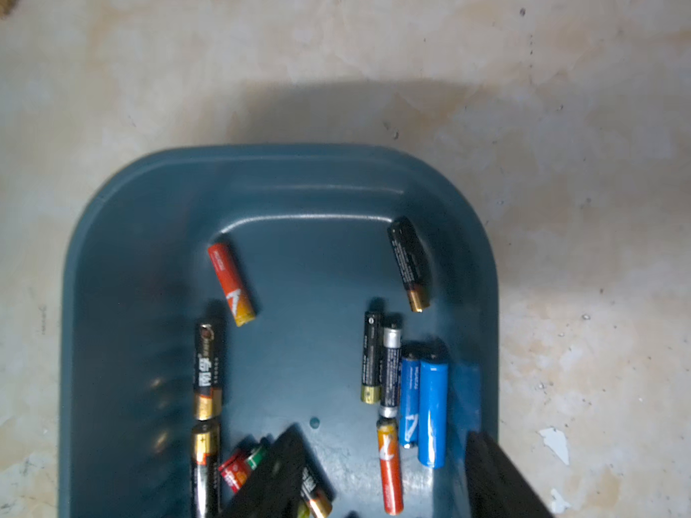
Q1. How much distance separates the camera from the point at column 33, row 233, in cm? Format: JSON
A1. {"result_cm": 21.6}

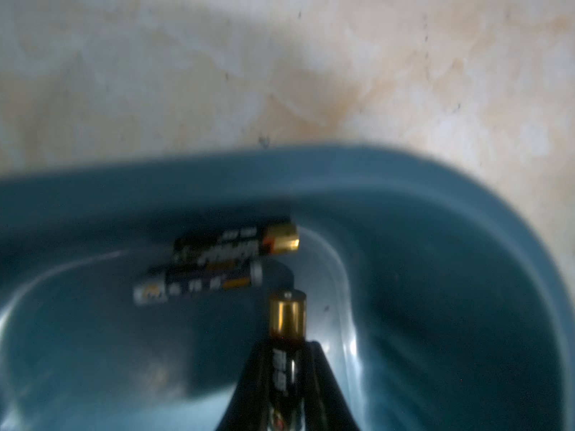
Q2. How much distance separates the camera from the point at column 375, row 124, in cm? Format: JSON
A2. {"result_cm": 10.2}

